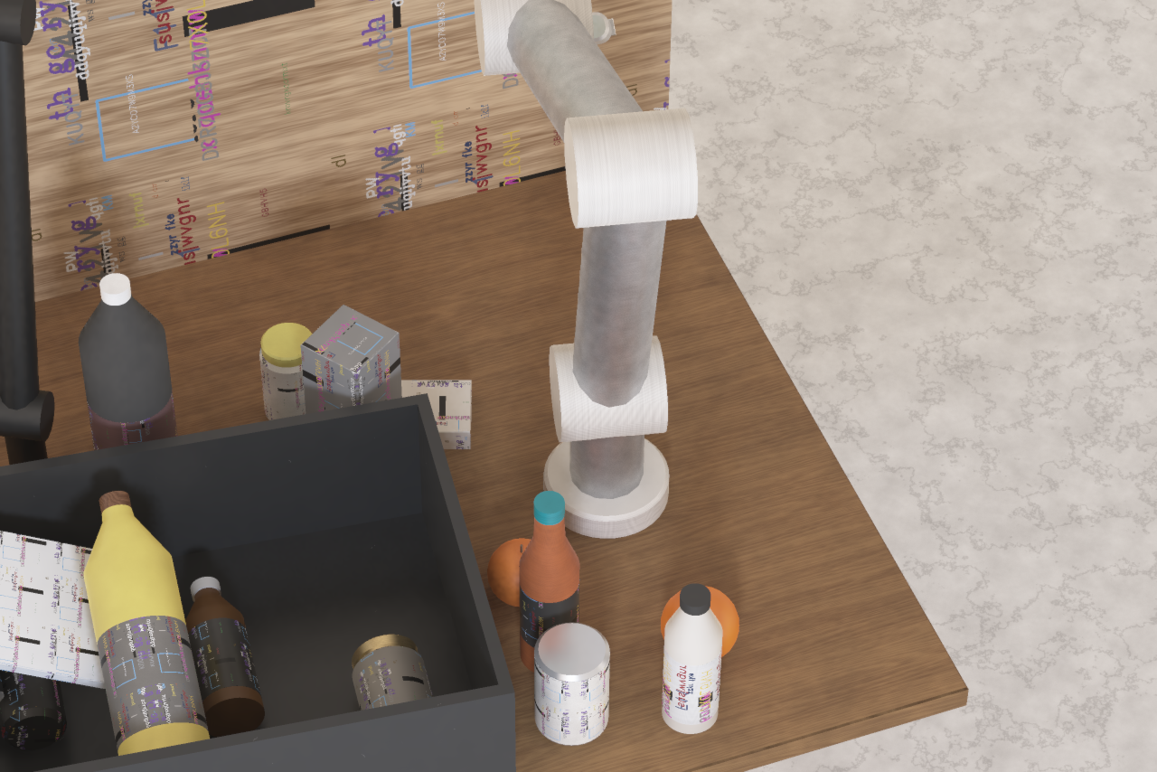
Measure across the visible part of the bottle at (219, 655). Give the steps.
True size ≈ 5.8 cm
Edge pixels: (193, 661), (251, 649)
Size in pixels = sqrt((251 - 193)^2 + (661 - 649)^2) = 59 px
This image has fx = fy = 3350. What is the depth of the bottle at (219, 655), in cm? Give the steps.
Depth = focal length * true size / size in pixels = 3350 * 5.8 / 59 = 329.3 cm
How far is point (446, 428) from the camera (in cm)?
358.3
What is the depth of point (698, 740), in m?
3.331
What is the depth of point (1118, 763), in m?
4.475
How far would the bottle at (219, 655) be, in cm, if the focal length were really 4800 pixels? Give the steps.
Depth = focal length * true size / size in pixels = 4800 * 5.8 / 59 = 471.9 cm
